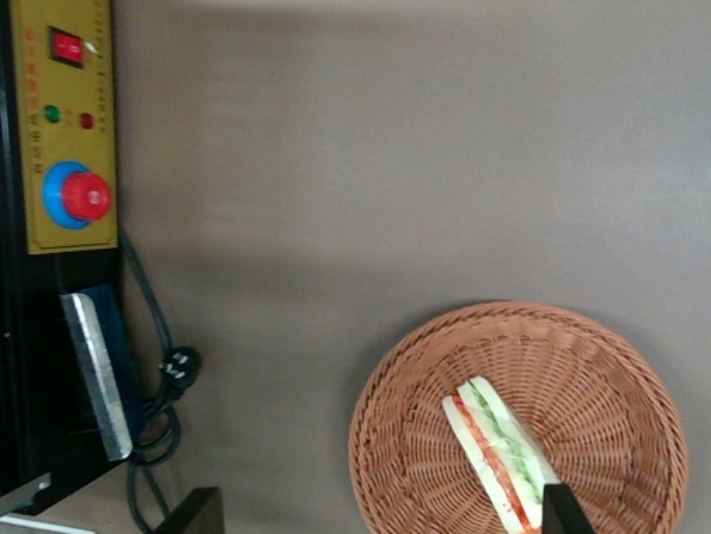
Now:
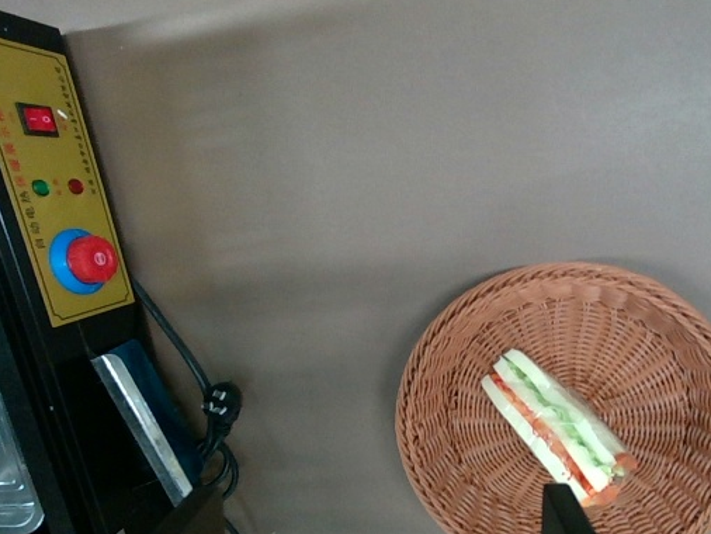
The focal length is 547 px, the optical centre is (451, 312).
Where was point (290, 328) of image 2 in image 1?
[267, 308]
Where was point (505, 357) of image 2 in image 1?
[470, 382]
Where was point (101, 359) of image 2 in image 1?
[71, 296]
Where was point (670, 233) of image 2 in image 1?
[649, 301]
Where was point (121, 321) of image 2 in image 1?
[99, 263]
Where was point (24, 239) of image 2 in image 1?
[23, 161]
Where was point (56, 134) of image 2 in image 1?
[81, 65]
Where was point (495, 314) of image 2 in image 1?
[470, 339]
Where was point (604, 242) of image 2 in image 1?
[587, 295]
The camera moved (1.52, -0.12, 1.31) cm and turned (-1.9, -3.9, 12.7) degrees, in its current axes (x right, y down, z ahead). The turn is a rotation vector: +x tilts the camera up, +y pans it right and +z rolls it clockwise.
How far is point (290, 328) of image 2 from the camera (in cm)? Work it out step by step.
In image 1: (267, 308)
Lens distortion: small
With the camera's turn undone = (267, 308) rotated by (1.9, 3.9, -12.7) degrees = (309, 326)
Parallax in x = 309 - 290 = 19 px
Pixels from centre = 309 - 451 = -142 px
Depth = (focal length * move right - pixels from centre * move ahead) / parallax = (547 * 1.52 - (-142) * 1.31) / 19 = (831.44 - (-186.02)) / 19 = 1017.46 / 19 = 53.6 cm
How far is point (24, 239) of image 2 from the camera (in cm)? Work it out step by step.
In image 1: (23, 161)
Lens distortion: small
With the camera's turn undone = (23, 161) rotated by (1.9, 3.9, -12.7) degrees = (54, 240)
Parallax in x = 54 - 24 = 30 px
Pixels from centre = 54 - 451 = -397 px
Depth = (focal length * move right - pixels from centre * move ahead) / parallax = (547 * 1.52 - (-397) * 1.31) / 30 = (831.44 - (-520.07)) / 30 = 1351.51 / 30 = 45.1 cm
